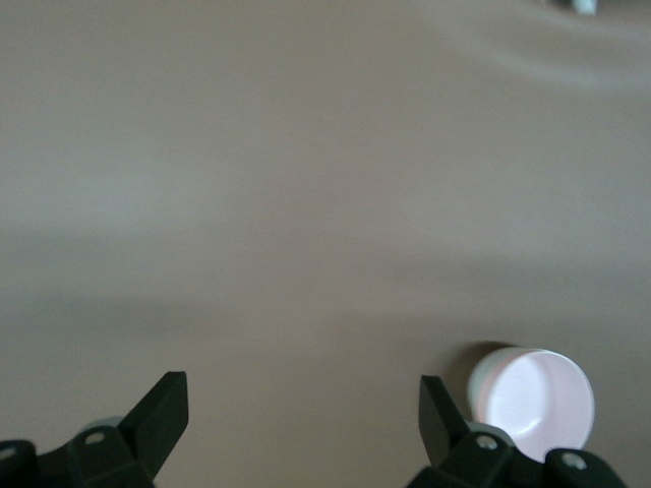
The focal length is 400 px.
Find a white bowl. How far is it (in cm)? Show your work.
Pixel: (532, 393)
Opposite edges: (481, 361), (588, 435)
Size in pixels = √((588 - 481)² + (435 - 361)²) = 130 px
Real size ≈ 13.4 cm
Distance from the camera = focal length · real size / size in pixels = 400 · 13.4 / 130 = 41.2 cm
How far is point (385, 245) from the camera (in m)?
0.42
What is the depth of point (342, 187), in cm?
42.1
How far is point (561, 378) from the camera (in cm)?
41.3
